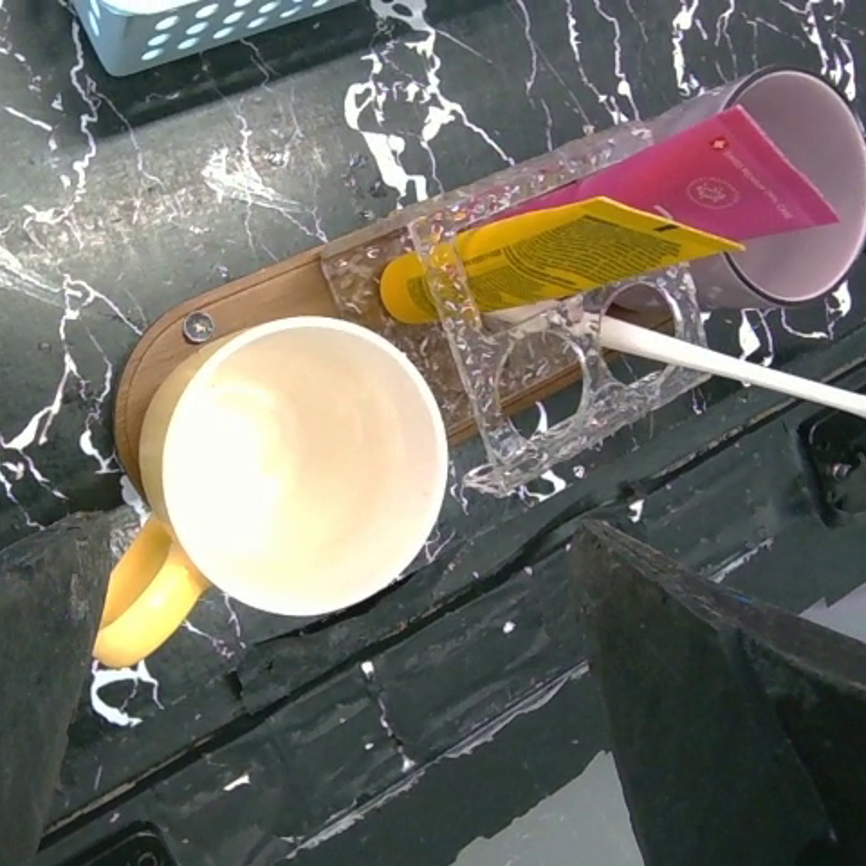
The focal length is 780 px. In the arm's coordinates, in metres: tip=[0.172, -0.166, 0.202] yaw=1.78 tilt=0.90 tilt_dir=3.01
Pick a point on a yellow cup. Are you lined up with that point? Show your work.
Yellow cup: pixel (280, 545)
Where the gripper would land if lowered straight down: (238, 492)
Error right in the picture ≈ 0.012 m
Error up in the picture ≈ -0.016 m
Picture right, in the arm's axes = (cos(yaw), sin(yaw)) = (cos(1.78), sin(1.78)) = (-0.208, 0.978)
Picture up, in the arm's axes = (-sin(yaw), cos(yaw)) = (-0.978, -0.208)
Move = error right · picture right + error up · picture up = 0.012 · (-0.208, 0.978) + (-0.016) · (-0.978, -0.208) = (0.013, 0.015) m
New position = tip + move = (0.172, -0.166) + (0.013, 0.015) = (0.185, -0.151) m
Length of the move = √(0.013² + 0.015²) = 0.01985 m
Lined up (within 0.02 m)? 0.01985 < 0.02, so yes
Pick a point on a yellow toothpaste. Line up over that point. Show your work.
Yellow toothpaste: pixel (551, 253)
Where the gripper would land if lowered straight down: (238, 492)
Error right in the picture ≈ 0.079 m
Error up in the picture ≈ 0.066 m
Picture right, in the arm's axes = (cos(yaw), sin(yaw)) = (cos(1.78), sin(1.78)) = (-0.208, 0.978)
Picture up, in the arm's axes = (-sin(yaw), cos(yaw)) = (-0.978, -0.208)
Move = error right · picture right + error up · picture up = 0.079 · (-0.208, 0.978) + 0.066 · (-0.978, -0.208) = (-0.081, 0.064) m
New position = tip + move = (0.172, -0.166) + (-0.081, 0.064) = (0.091, -0.102) m
Length of the move = √((-0.081)² + 0.064²) = 0.103 m
Lined up to begin with (within 0.02 m)? 0.103 ≥ 0.02, so no
